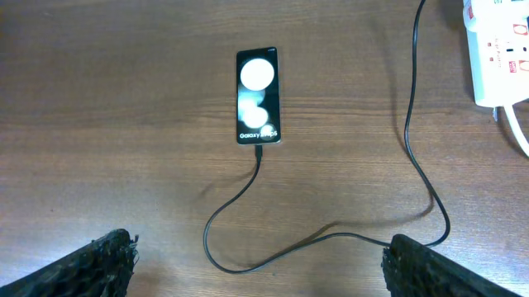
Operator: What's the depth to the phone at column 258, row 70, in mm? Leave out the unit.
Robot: 450
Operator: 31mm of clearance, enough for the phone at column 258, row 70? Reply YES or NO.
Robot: NO
